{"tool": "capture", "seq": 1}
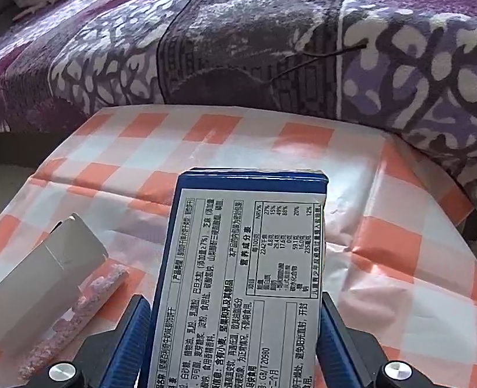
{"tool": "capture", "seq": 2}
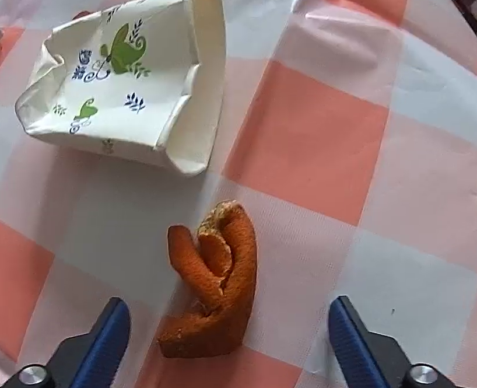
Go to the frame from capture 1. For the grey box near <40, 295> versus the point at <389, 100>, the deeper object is the point at <389, 100>.
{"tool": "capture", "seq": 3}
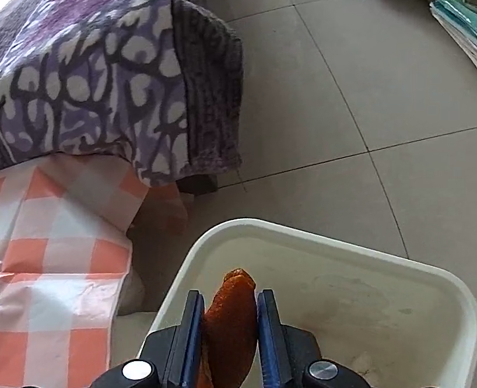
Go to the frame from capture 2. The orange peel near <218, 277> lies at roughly 4.3 in from the camera.
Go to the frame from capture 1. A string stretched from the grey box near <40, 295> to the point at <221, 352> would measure 9.8 in.
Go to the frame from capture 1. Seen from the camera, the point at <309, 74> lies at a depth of 15.9 in.
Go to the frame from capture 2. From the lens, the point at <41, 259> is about 5.5 in away.
